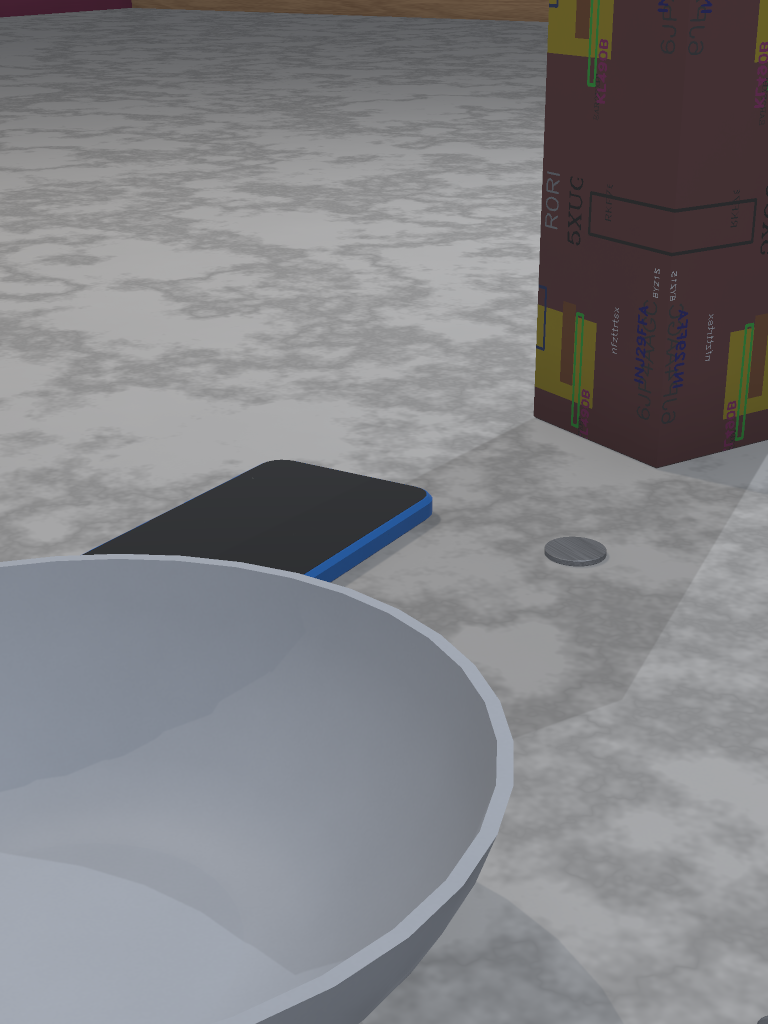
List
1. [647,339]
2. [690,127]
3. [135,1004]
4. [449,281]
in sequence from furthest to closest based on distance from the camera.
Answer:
1. [449,281]
2. [647,339]
3. [690,127]
4. [135,1004]

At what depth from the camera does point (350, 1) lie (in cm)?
320.5

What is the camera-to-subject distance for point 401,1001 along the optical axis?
277 mm

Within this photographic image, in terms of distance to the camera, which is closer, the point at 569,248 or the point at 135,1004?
the point at 135,1004

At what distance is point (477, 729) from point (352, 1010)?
75 mm

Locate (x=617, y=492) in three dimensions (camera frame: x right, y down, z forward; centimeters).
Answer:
(8.4, -0.7, 52.4)

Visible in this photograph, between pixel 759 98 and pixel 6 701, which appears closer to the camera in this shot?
pixel 6 701

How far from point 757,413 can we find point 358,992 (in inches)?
15.64

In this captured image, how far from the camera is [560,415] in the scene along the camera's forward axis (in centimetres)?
58.7

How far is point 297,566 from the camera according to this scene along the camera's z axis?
0.444m

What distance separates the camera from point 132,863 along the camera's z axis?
0.311m

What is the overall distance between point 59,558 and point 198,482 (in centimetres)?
19.0

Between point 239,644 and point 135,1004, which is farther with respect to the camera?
point 239,644

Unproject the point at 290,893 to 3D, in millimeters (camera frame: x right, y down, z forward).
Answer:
(-19, 78, 299)

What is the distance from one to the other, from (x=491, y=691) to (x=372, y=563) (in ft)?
0.601

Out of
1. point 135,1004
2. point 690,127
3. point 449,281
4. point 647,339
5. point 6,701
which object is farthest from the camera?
point 449,281

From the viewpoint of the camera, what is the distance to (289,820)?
0.315 m

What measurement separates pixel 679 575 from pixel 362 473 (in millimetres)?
136

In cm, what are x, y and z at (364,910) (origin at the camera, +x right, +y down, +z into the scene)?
(-0.4, 7.7, 28.1)

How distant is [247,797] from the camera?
0.323 metres

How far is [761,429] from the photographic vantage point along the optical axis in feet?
1.872

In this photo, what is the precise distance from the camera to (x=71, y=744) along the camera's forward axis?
1.103ft

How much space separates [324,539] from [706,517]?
13.5 centimetres
